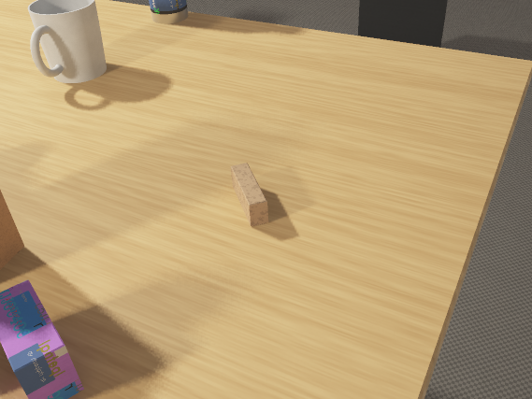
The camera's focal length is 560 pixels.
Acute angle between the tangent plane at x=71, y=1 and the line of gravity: 2 degrees
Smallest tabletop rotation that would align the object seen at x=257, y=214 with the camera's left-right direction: 73 degrees
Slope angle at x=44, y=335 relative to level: 0 degrees
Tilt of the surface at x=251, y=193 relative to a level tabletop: 1 degree
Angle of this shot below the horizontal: 38 degrees
